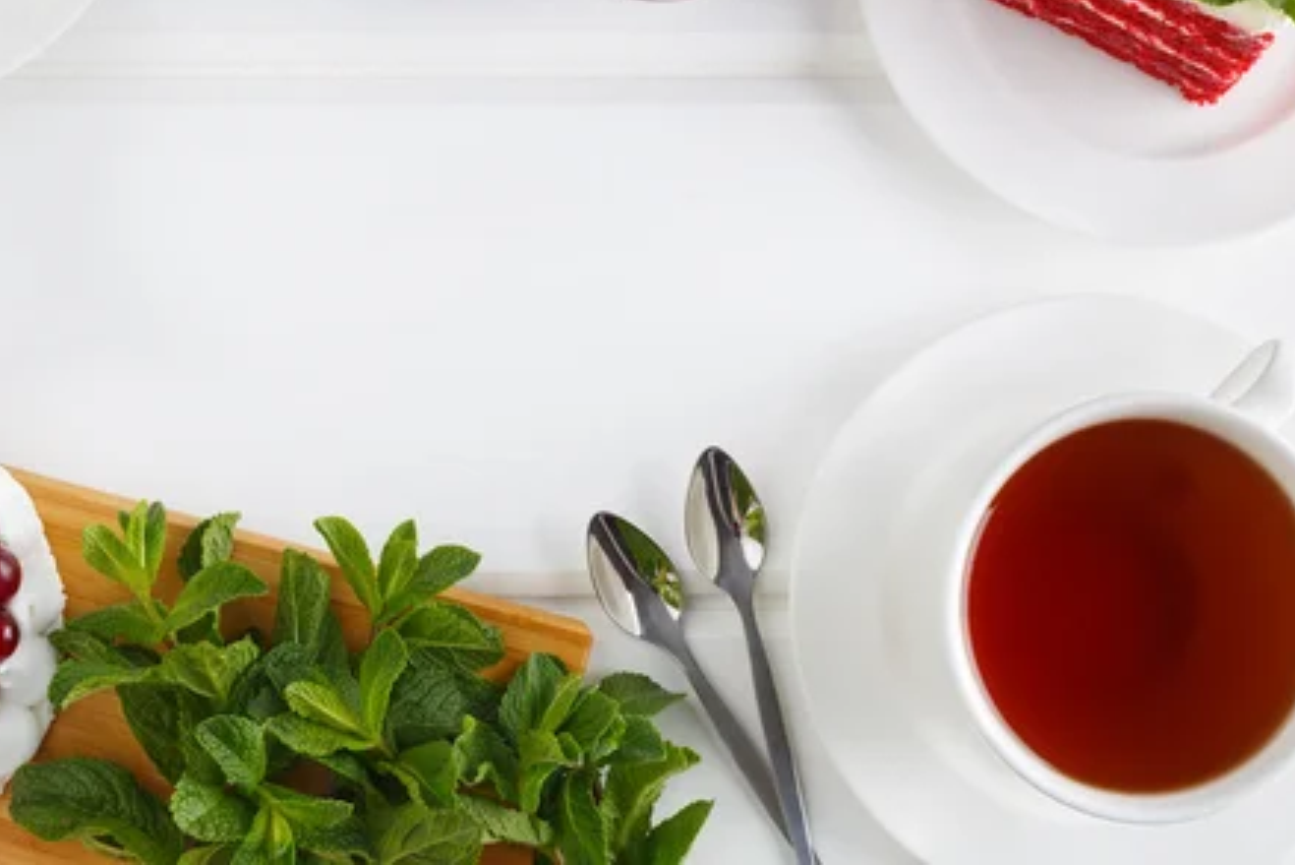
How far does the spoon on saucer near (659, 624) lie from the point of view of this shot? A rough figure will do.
about 67cm
